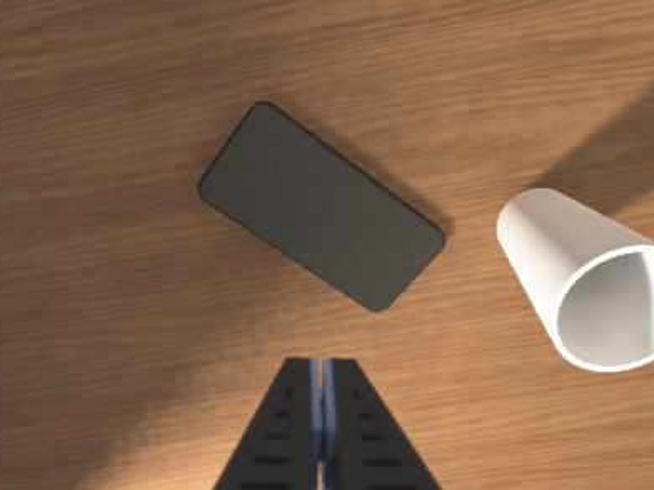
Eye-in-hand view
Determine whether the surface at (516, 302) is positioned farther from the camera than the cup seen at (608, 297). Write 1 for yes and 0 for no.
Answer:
1
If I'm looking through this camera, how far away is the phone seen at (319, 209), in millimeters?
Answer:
Roughly 366 millimeters.
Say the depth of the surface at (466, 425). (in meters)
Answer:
Roughly 0.458 meters.
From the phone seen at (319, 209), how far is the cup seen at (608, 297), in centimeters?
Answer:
Roughly 17.7 centimeters.
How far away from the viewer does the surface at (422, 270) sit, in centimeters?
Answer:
Roughly 39.8 centimeters.
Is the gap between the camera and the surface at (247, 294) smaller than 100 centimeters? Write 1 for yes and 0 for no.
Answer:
1
